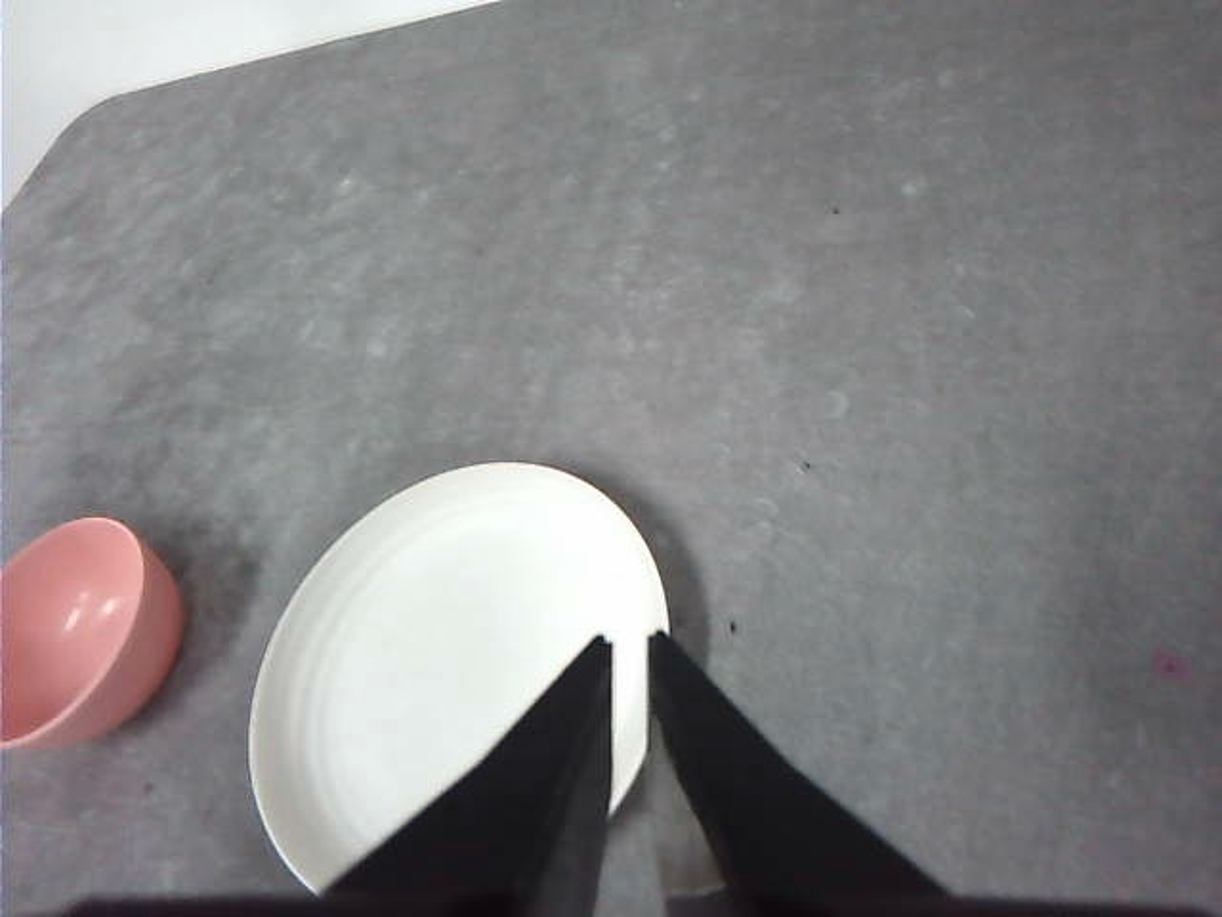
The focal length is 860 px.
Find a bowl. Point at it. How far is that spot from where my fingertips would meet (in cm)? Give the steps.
Where the fingertips would meet: pixel (633, 662), depth ~ 12.3 cm
Bowl: pixel (77, 627), depth ~ 48.9 cm
Forward = object depth - fingertip depth = 48.9 - 12.3 = 36.6 cm
Right of the fingertips ~ -31.1 cm
Down from the fingertips ~ 6.7 cm
Distance = sqrt(forward**2 + right**2 + down**2) = sqrt(36.6**2 + (-31.1)**2 + 6.7**2) = 48.5 cm
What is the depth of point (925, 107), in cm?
49.1
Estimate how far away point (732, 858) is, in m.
0.07
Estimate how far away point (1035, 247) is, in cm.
41.6
